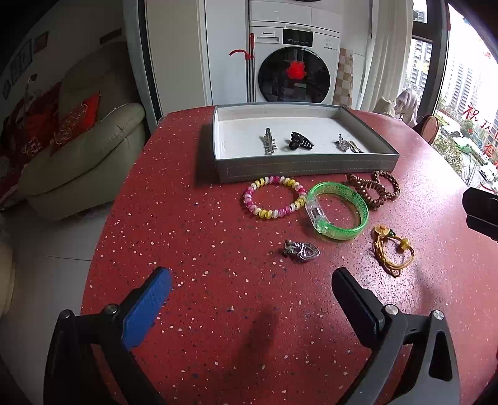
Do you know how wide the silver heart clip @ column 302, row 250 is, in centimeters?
1.9

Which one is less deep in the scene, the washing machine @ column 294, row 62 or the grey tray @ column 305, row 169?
grey tray

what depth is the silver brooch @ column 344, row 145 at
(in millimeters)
288

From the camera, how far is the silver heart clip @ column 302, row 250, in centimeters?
17.0

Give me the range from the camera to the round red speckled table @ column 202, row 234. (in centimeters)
19.1

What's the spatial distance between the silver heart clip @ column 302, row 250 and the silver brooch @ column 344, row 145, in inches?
8.7

